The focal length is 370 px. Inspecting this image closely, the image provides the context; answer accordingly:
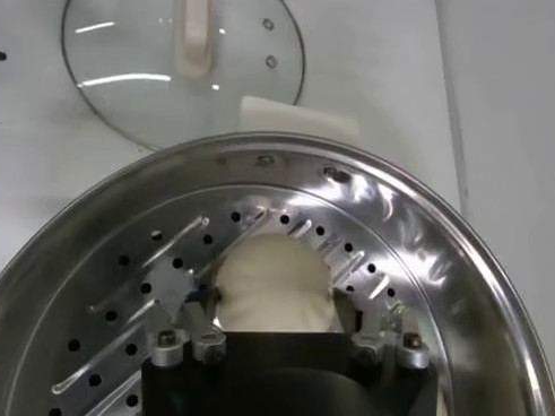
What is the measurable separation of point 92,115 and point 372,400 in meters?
0.381

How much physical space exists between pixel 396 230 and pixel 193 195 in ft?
0.440

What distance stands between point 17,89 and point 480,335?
45.8cm

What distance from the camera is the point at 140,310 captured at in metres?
0.224

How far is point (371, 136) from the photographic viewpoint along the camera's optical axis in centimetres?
48.1

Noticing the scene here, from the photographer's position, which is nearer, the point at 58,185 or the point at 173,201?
the point at 173,201

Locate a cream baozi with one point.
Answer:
[272, 283]

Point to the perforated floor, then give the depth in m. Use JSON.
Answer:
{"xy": [120, 294], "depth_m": 0.222}

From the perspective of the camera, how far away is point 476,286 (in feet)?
0.704

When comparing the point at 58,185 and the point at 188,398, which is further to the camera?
the point at 58,185

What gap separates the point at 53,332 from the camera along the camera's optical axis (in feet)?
0.648

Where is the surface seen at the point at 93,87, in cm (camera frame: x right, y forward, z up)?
(-19.8, 38.6, 12.9)

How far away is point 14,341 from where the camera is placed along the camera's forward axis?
0.171 metres

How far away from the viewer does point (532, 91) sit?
561 millimetres

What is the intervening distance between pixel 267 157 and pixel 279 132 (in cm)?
1.9

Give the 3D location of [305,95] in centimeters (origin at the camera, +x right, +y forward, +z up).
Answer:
(3.4, 46.3, 14.0)

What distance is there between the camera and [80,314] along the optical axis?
0.209 metres

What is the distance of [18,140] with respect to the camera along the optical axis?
0.355 metres

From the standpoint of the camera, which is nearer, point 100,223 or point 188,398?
point 188,398
